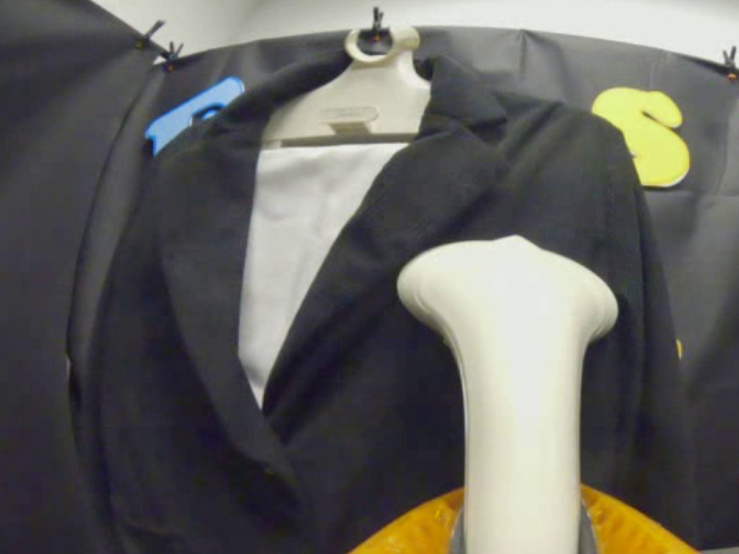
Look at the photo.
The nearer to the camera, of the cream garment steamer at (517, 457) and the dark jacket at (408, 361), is the cream garment steamer.
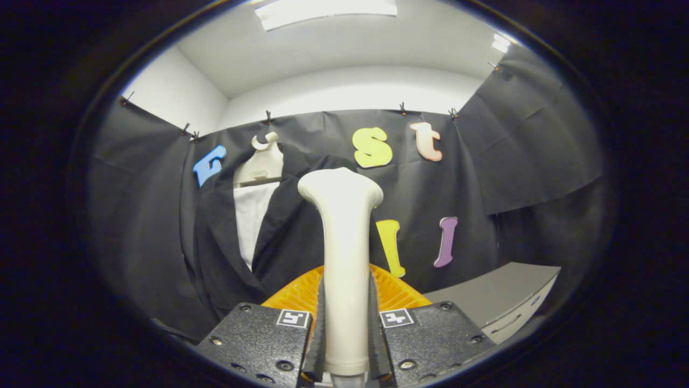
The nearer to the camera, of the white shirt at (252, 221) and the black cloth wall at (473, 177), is the white shirt.
